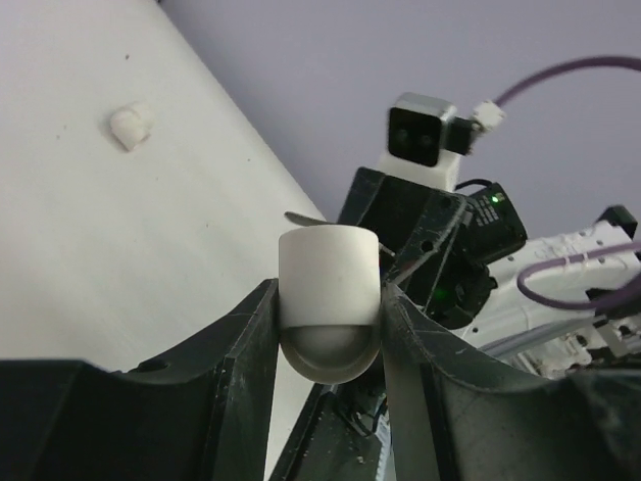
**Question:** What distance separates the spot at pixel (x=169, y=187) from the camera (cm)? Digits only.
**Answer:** 52.3

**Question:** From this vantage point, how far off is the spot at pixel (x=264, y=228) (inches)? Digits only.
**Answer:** 25.1

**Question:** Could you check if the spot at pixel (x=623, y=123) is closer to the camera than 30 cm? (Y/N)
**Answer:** N

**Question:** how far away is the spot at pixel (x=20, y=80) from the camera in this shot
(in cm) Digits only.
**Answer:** 43.5

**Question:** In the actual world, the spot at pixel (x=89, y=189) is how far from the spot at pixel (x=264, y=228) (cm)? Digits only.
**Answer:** 26.6

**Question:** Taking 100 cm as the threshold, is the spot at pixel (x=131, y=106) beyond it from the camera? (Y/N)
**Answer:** N

